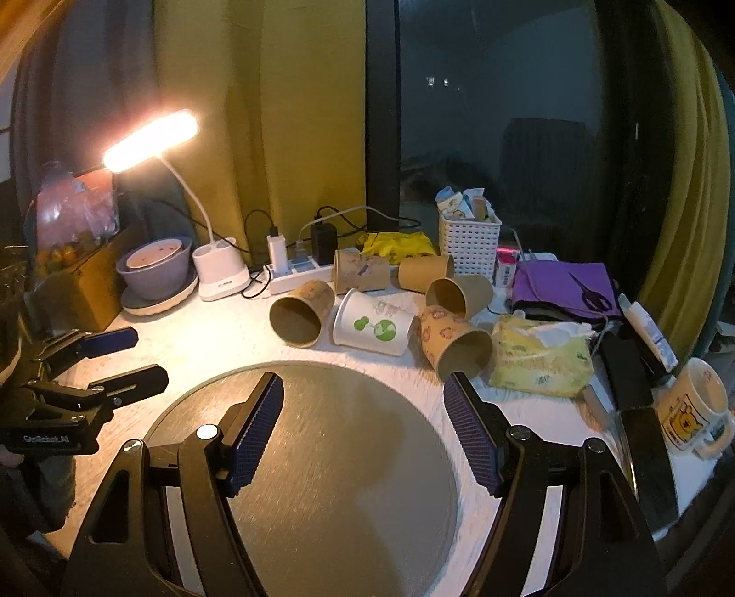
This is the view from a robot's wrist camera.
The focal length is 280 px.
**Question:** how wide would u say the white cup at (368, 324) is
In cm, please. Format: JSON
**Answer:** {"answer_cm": 8.2}

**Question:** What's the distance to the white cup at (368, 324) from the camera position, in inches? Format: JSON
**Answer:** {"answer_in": 12.2}

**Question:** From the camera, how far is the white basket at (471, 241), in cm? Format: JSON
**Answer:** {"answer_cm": 42.8}

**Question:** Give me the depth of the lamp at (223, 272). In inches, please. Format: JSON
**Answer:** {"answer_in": 18.7}

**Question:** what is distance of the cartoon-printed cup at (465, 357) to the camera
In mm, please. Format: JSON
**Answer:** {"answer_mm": 305}

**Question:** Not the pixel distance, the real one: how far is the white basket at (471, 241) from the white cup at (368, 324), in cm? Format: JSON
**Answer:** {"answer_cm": 23.8}

